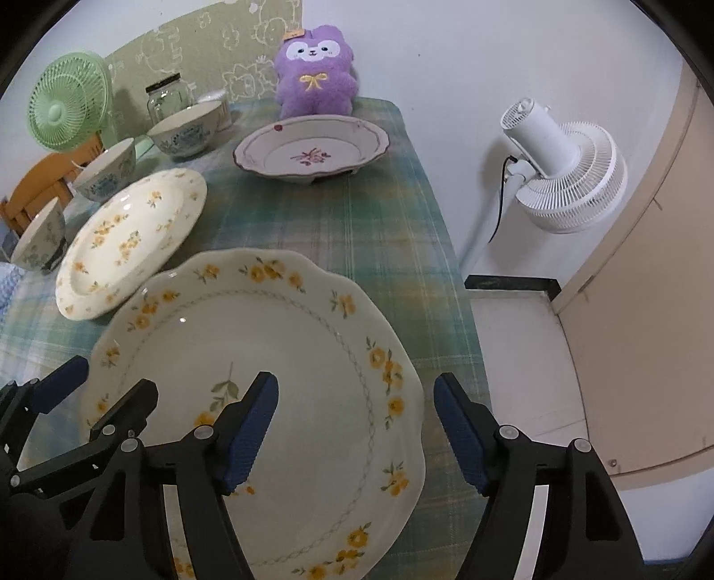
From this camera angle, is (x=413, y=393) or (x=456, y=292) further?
(x=456, y=292)

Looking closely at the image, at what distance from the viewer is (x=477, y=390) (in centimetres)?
15.6

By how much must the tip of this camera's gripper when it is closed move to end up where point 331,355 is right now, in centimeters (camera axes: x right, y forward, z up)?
(-1.4, 2.4, 0.9)

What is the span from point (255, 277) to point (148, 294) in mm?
82

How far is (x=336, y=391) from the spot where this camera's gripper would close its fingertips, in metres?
0.02

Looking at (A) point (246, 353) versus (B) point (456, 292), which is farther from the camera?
(B) point (456, 292)

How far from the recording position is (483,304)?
1065 mm

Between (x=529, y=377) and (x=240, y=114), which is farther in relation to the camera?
(x=529, y=377)

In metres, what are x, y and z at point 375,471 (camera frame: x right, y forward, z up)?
(0.010, 0.116, -0.080)

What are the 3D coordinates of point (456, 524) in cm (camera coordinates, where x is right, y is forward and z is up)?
(5.8, 11.2, -12.5)

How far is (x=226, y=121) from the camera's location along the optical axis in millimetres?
377

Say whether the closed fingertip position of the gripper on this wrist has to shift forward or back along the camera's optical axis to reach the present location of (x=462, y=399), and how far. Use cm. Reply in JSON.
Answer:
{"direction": "back", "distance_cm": 4.0}

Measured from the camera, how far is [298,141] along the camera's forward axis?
314mm

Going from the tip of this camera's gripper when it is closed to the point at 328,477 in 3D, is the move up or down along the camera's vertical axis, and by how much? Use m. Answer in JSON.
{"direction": "down", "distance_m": 0.052}

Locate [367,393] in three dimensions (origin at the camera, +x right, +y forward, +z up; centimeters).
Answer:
(0.7, 13.9, -4.6)

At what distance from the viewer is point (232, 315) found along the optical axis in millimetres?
168

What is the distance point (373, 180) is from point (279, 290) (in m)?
0.17

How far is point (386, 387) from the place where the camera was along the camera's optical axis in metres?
0.13

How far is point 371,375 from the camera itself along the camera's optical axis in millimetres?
140

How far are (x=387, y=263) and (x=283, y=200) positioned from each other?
127 millimetres

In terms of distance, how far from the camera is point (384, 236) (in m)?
0.23

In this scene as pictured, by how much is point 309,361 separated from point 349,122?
315 mm

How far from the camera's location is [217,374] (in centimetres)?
15.2

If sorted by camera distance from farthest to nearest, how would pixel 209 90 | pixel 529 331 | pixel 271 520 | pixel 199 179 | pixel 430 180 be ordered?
pixel 529 331 > pixel 430 180 > pixel 209 90 > pixel 199 179 > pixel 271 520

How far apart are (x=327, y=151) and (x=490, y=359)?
93.6cm

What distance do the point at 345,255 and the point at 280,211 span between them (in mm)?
85

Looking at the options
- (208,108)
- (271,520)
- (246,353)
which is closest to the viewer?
(271,520)
